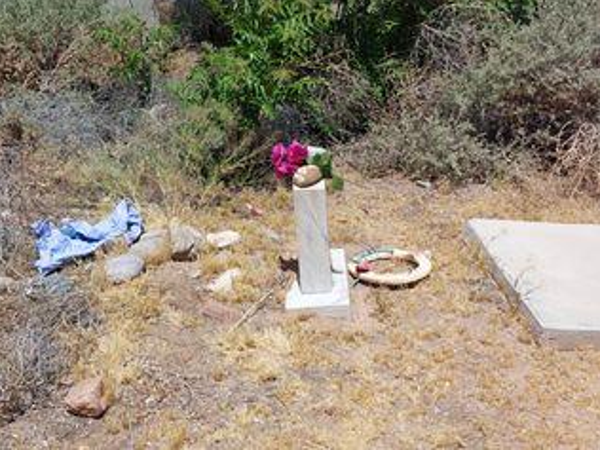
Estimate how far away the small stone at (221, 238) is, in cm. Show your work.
Endpoints: (207, 242), (241, 236)
Real span: about 16.3 cm
Span in pixels = sqrt((241 - 207)^2 + (242 - 236)^2) = 35 px
Focal length: about 810 px
Distance from the camera = focal length * real span / span in pixels = 810 * 16.3 / 35 = 377.2 cm
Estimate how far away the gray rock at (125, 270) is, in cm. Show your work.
Endpoints: (105, 274), (145, 262)
Real span: about 17.9 cm
Span in pixels = sqrt((145 - 105)^2 + (274 - 262)^2) = 42 px
Distance from the camera = focal length * real span / span in pixels = 810 * 17.9 / 42 = 345.2 cm
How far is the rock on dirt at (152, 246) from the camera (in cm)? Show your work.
Endpoints: (129, 248), (170, 248)
Real span: about 18.7 cm
Span in pixels = 170 - 129 = 41 px
Distance from the camera = focal length * real span / span in pixels = 810 * 18.7 / 41 = 369.4 cm
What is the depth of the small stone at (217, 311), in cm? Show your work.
Endpoints: (198, 305), (239, 317)
Real span: about 17.3 cm
Span in pixels = sqrt((239 - 198)^2 + (317 - 305)^2) = 43 px
Distance from the camera = focal length * real span / span in pixels = 810 * 17.3 / 43 = 325.9 cm
